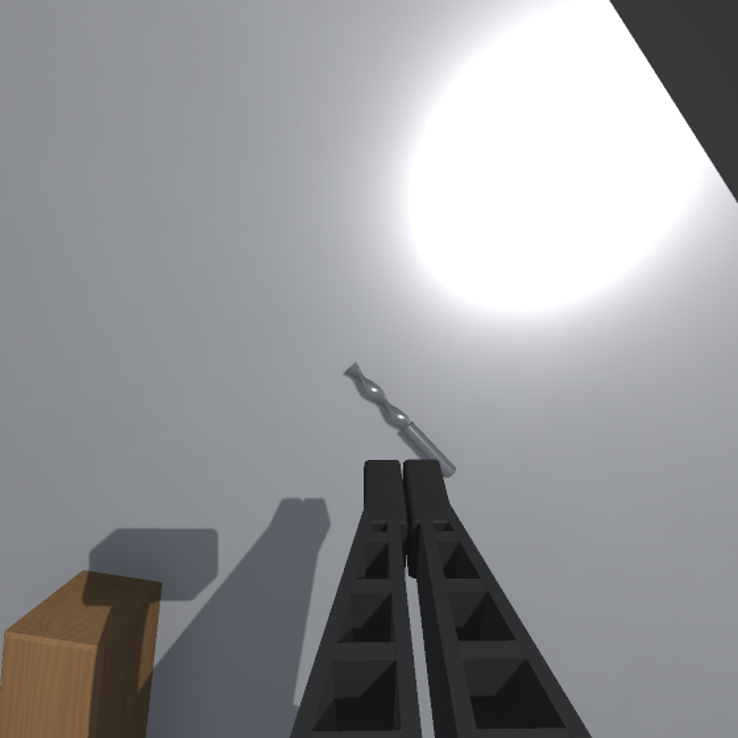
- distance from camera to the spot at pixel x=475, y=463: 22.1 cm
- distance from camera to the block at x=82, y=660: 18.1 cm
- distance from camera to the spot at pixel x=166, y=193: 21.5 cm
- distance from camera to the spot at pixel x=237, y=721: 23.6 cm
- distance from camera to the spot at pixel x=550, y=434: 21.9 cm
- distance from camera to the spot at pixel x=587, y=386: 21.6 cm
